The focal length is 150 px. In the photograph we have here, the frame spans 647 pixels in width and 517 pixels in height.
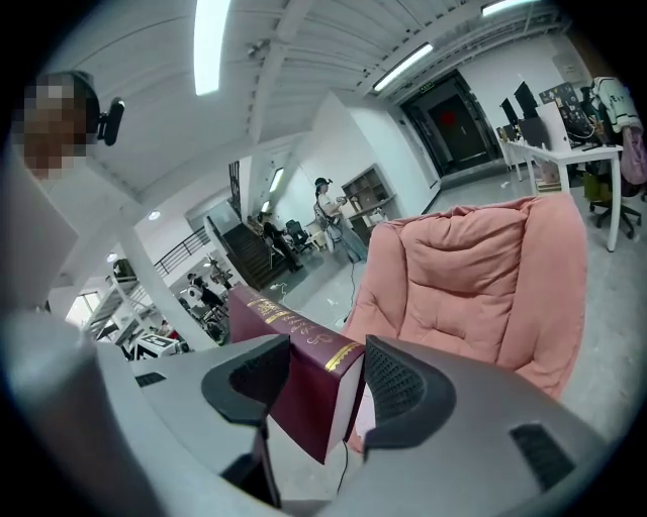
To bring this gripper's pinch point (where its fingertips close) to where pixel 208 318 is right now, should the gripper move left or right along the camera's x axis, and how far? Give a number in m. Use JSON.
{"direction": "left", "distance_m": 2.666}

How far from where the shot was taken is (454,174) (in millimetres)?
3154

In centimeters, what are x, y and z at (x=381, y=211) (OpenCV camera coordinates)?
(89.4, -79.5, 229.4)

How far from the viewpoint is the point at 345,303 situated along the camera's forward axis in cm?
208.0

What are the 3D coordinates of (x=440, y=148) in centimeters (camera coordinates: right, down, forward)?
(356.0, -350.0, 341.5)

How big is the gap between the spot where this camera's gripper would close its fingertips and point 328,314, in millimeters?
2088

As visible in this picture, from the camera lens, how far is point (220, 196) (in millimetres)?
6623

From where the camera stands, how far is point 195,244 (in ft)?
19.892

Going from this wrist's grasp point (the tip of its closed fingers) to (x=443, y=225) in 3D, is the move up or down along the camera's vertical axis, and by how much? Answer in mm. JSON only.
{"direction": "up", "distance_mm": 159}

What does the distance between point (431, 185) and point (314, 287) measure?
12.509ft

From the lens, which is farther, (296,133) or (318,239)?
(318,239)

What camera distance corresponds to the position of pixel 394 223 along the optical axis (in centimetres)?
58.2

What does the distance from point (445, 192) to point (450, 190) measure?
6.04 inches

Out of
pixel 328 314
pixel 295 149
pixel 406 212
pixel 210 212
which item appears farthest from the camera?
pixel 210 212

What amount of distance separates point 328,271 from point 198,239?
7165 mm

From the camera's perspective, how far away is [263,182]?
13.870ft

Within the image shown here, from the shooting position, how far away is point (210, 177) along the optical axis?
4917 mm

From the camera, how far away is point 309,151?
311.2cm

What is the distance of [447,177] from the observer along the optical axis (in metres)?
3.350

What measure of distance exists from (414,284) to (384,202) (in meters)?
2.206

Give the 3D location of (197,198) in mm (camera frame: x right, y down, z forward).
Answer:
(-5972, -2920, 5534)

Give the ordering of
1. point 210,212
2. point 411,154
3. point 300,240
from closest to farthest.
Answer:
point 411,154
point 300,240
point 210,212

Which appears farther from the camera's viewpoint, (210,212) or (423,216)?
(210,212)

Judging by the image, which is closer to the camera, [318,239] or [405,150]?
[405,150]

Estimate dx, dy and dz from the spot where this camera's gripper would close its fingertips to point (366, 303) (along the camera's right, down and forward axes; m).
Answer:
(0.170, 0.119, 0.483)

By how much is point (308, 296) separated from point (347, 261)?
1.088 m

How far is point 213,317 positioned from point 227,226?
563.8 cm
